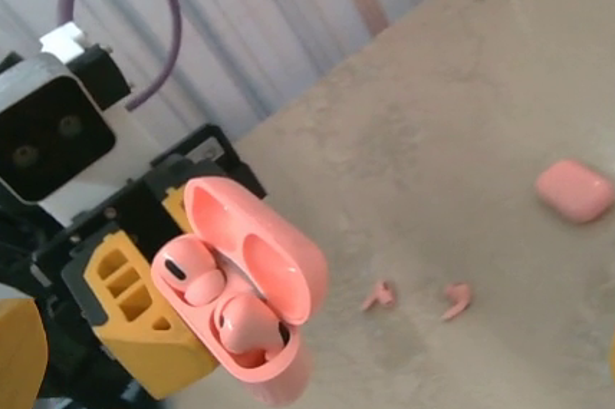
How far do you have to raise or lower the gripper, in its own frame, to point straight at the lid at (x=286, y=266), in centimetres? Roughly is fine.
The up/down move of the end effector in its own frame that lines it up with the lid at (x=286, y=266) is 4 cm down.
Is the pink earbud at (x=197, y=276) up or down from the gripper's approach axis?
To aim directly at the pink earbud at (x=197, y=276), the end effector must shift, in its own frame, down.
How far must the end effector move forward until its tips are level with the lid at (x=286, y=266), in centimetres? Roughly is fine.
The forward distance from the fingertips along the gripper's axis to the lid at (x=286, y=266) is 6 cm.
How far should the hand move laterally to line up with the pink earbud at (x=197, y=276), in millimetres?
Seen from the wrist camera, the pink earbud at (x=197, y=276) is offset from the fingertips by 40 mm left.
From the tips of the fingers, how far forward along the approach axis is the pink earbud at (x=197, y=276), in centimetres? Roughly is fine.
Along the gripper's pointing direction, the pink earbud at (x=197, y=276) lies ahead of the fingertips by 7 cm.
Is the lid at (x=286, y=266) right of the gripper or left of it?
From the hand's current position, the lid at (x=286, y=266) is to the left.
